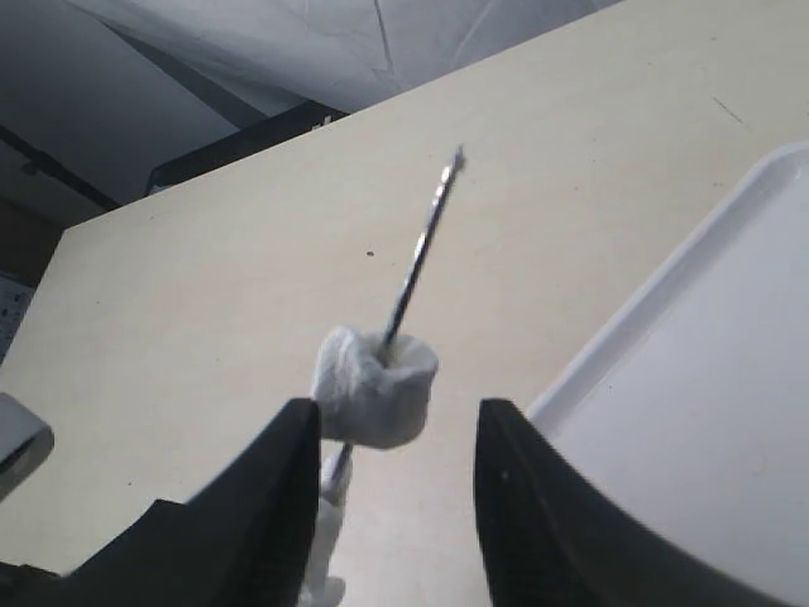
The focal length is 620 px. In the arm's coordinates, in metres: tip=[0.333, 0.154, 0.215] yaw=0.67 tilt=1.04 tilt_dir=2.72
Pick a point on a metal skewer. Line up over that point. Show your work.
Metal skewer: pixel (448, 176)
Going straight down, the gripper lands at: (711, 557)
Gap right in the image ≈ -0.136 m
Gap up in the image ≈ 0.286 m
Image right, in the arm's axes = (cos(yaw), sin(yaw)) = (cos(0.67), sin(0.67)) = (0.784, 0.621)
Image up, in the arm's axes = (-sin(yaw), cos(yaw)) = (-0.621, 0.784)
Move = gap right * image right + gap up * image up = -0.136 * (0.784, 0.621) + 0.286 * (-0.621, 0.784) = (-0.284, 0.140) m
Target = tip + move = (0.333, 0.154) + (-0.284, 0.140) = (0.049, 0.294) m
Length of the move = sqrt((-0.284)^2 + 0.140^2) = 0.317 m
Already lined up (within 0.02 m)? 0.317 >= 0.02, so no
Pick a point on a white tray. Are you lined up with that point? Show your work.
White tray: pixel (680, 410)
Going straight down, the gripper lands at: (711, 557)
Gap right in the image ≈ 0.000 m
Gap up in the image ≈ 0.068 m
Image right, in the arm's axes = (cos(yaw), sin(yaw)) = (cos(0.67), sin(0.67)) = (0.784, 0.621)
Image up, in the arm's axes = (-sin(yaw), cos(yaw)) = (-0.621, 0.784)
Move = gap right * image right + gap up * image up = 0.000 * (0.784, 0.621) + 0.068 * (-0.621, 0.784) = (-0.042, 0.053) m
Target = tip + move = (0.333, 0.154) + (-0.042, 0.053) = (0.291, 0.207) m
Length of the move = sqrt((-0.042)^2 + 0.053^2) = 0.068 m
Lined up (within 0.02 m)? 0.068 >= 0.02, so no
